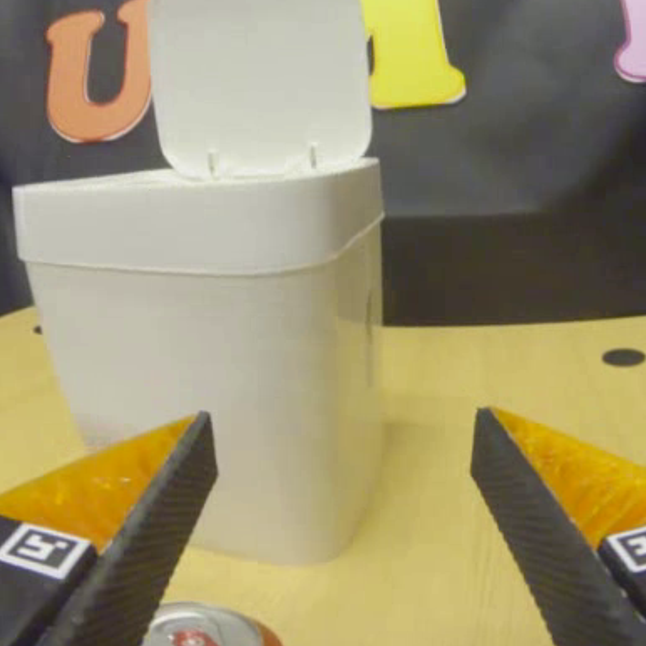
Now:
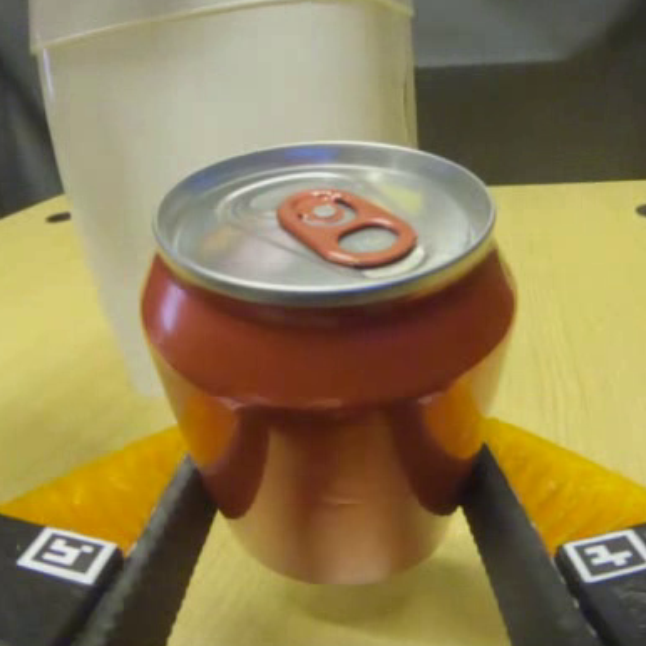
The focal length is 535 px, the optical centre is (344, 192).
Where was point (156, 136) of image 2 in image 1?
[137, 364]
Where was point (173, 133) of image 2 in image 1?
[151, 364]
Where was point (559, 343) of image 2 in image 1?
hidden
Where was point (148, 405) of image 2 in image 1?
hidden
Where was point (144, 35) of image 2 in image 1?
[122, 280]
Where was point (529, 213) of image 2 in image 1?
[497, 361]
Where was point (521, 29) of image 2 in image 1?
[500, 176]
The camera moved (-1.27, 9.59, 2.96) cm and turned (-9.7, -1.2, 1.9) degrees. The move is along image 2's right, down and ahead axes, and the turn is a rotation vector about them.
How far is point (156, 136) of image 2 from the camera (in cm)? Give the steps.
In image 1: (137, 364)
Lens distortion: too large to triangulate
Estimated depth ~ 25.2 cm
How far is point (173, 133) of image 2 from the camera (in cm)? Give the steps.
In image 1: (151, 364)
Lens distortion: too large to triangulate
Estimated depth ~ 25.0 cm
